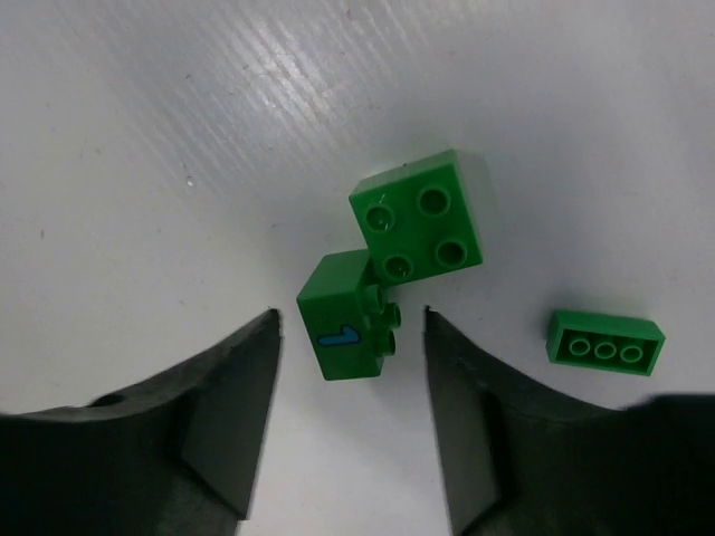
After a quarter turn clockwise, is the slim green brick at (603, 341) above or below the square green brick at (423, 218)? -> below
Is it wrong to say the square green brick at (423, 218) isn't to the left of the slim green brick at (603, 341)? -> yes
